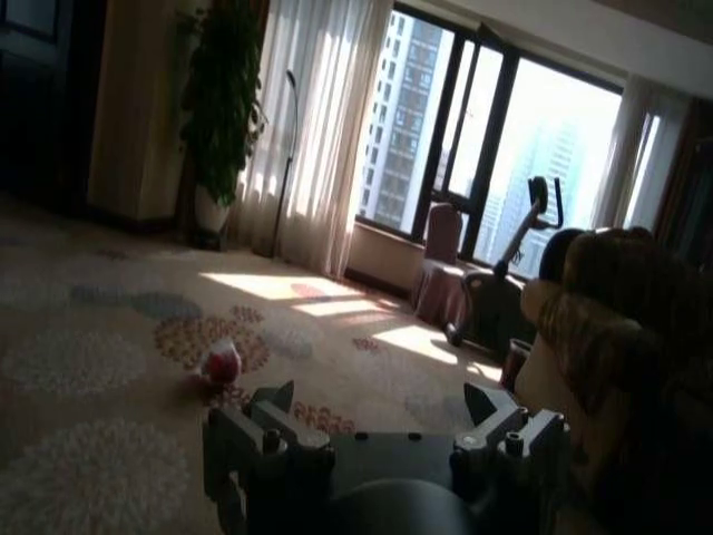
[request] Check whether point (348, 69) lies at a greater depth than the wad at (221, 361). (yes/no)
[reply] Yes
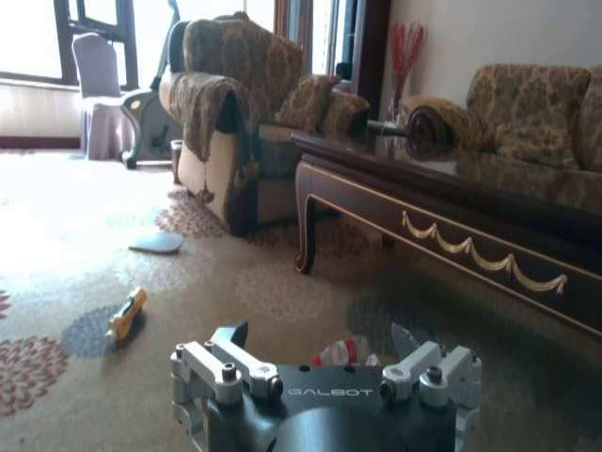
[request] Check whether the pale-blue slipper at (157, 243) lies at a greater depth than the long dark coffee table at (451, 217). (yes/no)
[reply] Yes
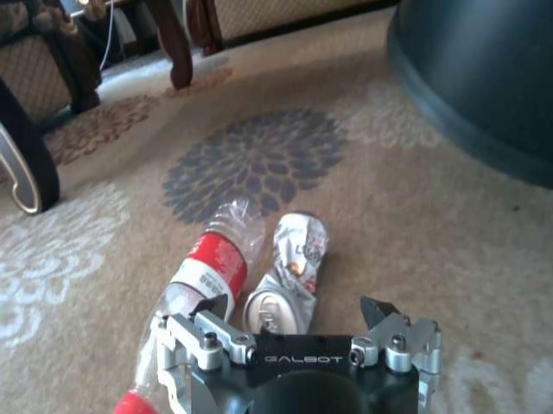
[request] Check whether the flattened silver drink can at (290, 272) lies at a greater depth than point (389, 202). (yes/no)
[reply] No
